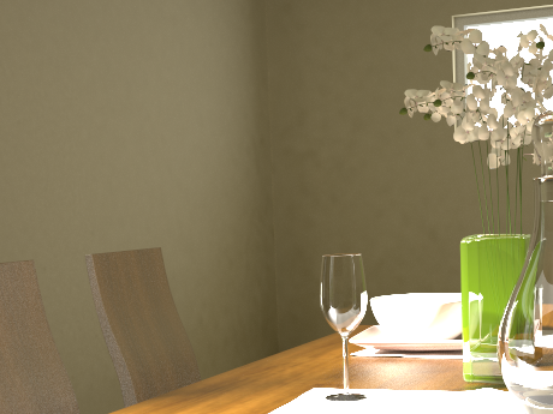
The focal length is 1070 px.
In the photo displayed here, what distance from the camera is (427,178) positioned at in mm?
7471

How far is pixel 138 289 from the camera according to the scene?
2.58 meters

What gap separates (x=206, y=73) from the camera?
22.9 feet

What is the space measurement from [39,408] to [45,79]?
11.4ft

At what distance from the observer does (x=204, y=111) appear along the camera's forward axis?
6935 millimetres

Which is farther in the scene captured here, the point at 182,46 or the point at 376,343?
the point at 182,46

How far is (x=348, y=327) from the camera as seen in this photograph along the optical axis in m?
1.68

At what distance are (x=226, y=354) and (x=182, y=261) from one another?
877 millimetres

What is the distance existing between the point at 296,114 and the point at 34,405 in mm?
5933

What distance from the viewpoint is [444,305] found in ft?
7.06

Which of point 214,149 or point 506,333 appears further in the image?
point 214,149

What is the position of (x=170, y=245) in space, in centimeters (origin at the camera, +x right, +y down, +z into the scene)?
(-64, 23, 642)

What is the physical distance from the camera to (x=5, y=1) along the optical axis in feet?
16.5

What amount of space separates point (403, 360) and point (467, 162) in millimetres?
5385

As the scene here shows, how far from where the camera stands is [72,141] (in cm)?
550

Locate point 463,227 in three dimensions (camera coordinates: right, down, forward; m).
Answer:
(1.29, 0.14, 7.38)

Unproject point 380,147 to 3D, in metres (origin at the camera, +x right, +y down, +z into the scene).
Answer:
(0.73, -0.42, 7.60)

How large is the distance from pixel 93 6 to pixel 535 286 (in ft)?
15.2

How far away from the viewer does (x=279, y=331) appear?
26.0 ft

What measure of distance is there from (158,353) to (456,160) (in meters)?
5.13

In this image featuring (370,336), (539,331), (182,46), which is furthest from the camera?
(182,46)

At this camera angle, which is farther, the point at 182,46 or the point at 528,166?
the point at 528,166

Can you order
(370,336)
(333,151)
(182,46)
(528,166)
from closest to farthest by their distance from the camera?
(370,336), (182,46), (528,166), (333,151)
